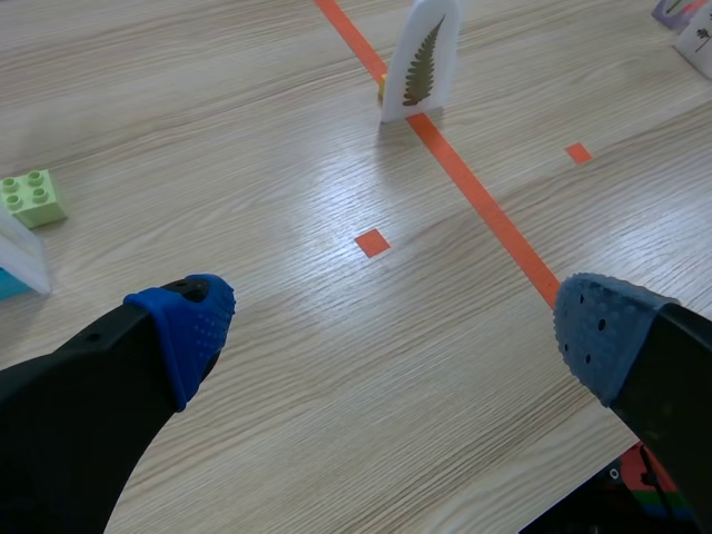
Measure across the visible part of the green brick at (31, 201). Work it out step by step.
True span ≈ 3.6 cm
Edge pixels: (23, 175), (39, 225)
Span in pixels = sqrt((39 - 23)^2 + (225 - 175)^2) = 52 px
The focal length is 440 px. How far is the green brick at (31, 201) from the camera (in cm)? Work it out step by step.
Depth = focal length * true span / span in pixels = 440 * 3.6 / 52 = 30.5 cm
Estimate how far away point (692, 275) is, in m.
0.346
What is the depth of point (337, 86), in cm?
39.9
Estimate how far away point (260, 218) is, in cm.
33.2
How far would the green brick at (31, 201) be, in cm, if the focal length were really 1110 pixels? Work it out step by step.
Depth = focal length * true span / span in pixels = 1110 * 3.6 / 52 = 76.8 cm
